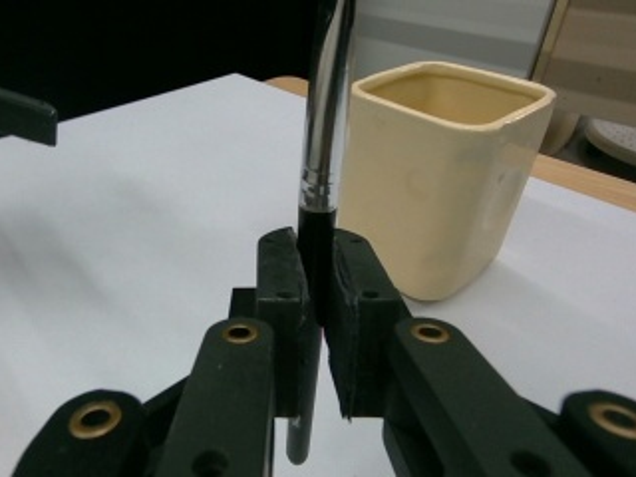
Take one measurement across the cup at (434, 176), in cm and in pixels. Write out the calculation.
Real size ≈ 13.4 cm
Opposite edges: (407, 294), (460, 66)
Apparent size = √((460 - 407)² + (294 - 66)²) = 234 px
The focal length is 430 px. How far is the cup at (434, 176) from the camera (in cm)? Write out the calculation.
Distance from the camera = focal length × real size / apparent size = 430 × 13.4 / 234 = 24.6 cm
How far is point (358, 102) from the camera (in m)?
0.213
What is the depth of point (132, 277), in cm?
27.2
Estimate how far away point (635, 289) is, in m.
0.252
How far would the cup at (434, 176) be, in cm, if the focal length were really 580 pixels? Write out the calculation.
Distance from the camera = focal length × real size / apparent size = 580 × 13.4 / 234 = 33.2 cm
